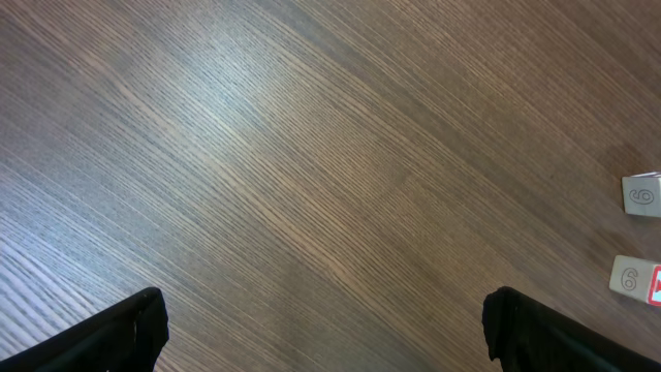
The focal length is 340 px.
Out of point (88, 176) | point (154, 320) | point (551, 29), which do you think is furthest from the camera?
point (551, 29)

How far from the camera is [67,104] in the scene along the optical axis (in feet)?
0.750

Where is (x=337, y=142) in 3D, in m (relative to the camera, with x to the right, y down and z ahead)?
(0.003, -0.033, 0.248)

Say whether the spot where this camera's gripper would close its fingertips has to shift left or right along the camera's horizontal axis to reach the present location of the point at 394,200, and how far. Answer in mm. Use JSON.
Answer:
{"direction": "right", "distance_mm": 47}

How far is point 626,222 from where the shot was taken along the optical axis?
0.894 feet

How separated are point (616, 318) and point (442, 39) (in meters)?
0.268

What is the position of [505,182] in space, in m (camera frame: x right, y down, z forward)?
(0.135, -0.004, 0.261)

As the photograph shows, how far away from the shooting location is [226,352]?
0.801 ft

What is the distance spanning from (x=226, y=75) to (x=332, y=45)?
0.079 metres

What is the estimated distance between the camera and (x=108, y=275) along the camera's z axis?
9.23 inches

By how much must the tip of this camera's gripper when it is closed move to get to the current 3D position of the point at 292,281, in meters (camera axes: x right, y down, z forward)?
(-0.028, 0.036, 0.152)

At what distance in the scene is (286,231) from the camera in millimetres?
246

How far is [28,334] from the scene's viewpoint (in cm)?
23.1

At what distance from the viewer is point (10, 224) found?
22.7 centimetres

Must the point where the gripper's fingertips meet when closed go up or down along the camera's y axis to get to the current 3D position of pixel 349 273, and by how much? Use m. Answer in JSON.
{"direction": "down", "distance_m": 0.031}

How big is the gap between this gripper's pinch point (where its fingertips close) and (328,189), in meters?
0.156

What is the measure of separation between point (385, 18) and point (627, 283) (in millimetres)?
277

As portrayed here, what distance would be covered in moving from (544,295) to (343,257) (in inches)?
6.58

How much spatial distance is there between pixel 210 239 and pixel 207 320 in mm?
60

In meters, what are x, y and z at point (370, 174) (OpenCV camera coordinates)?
(0.028, -0.010, 0.251)

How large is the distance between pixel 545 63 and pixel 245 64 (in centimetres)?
23.2

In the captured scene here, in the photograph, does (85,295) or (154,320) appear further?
(85,295)

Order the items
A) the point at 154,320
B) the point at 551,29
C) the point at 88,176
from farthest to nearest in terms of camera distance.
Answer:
the point at 551,29 > the point at 88,176 > the point at 154,320

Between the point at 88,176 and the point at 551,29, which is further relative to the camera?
the point at 551,29

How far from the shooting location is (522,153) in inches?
10.31

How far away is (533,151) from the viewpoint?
0.263 metres

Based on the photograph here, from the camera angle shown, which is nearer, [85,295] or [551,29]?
[85,295]
